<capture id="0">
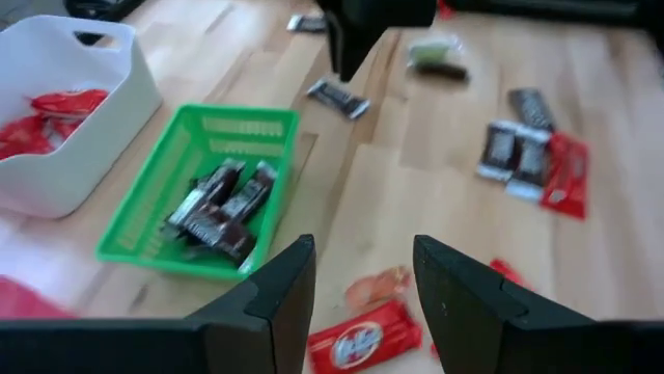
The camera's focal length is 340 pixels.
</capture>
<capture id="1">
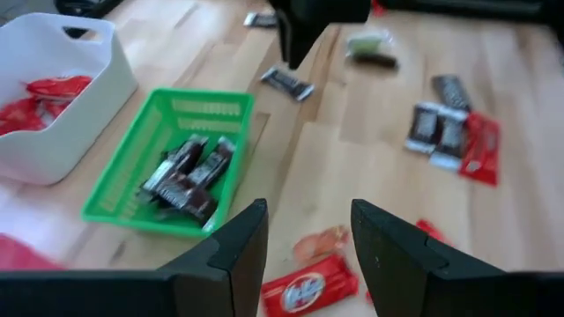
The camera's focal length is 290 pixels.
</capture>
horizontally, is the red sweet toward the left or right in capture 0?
Left
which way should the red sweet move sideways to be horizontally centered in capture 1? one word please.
Right
